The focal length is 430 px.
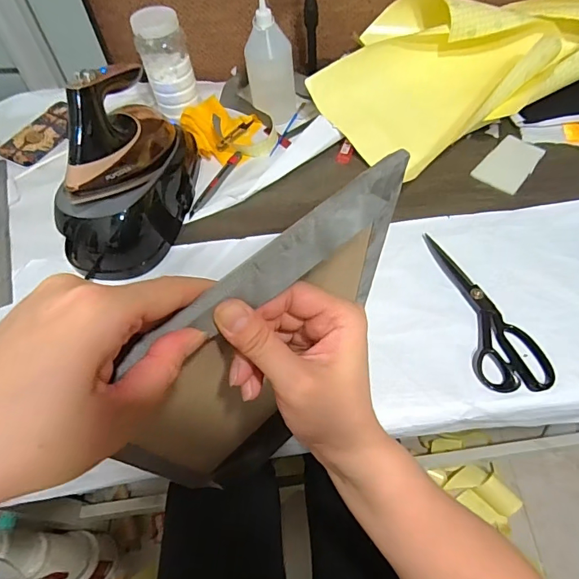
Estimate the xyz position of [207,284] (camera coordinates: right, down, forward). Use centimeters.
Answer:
(-4.3, -0.3, 22.9)

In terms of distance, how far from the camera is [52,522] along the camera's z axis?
0.901 metres

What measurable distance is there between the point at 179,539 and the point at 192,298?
43.9cm

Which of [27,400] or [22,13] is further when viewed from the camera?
[22,13]

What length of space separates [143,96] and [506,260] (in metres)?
0.729

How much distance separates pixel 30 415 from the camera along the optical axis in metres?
0.155

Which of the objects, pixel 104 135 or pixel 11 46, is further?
pixel 11 46

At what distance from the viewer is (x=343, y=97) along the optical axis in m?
0.713

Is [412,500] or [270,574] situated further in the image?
[270,574]

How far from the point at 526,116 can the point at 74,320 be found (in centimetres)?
80.5

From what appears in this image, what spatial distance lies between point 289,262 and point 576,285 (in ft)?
1.587

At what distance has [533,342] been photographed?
1.647ft

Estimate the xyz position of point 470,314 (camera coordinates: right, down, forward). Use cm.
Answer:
(22.9, 3.2, 53.4)

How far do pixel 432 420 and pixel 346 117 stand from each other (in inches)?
19.46

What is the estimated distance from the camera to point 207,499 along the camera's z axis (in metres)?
0.526

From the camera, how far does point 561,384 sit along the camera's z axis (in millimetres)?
485

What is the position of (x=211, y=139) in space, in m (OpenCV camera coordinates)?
(-0.134, -0.258, 0.753)

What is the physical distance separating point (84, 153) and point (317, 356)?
459mm

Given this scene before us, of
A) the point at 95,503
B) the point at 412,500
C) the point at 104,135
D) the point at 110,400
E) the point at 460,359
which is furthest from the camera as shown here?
the point at 95,503

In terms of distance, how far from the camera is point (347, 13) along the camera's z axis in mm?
808

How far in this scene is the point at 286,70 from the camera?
0.735m

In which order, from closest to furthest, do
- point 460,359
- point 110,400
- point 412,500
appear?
1. point 110,400
2. point 412,500
3. point 460,359

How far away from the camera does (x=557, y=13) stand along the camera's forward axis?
2.477ft
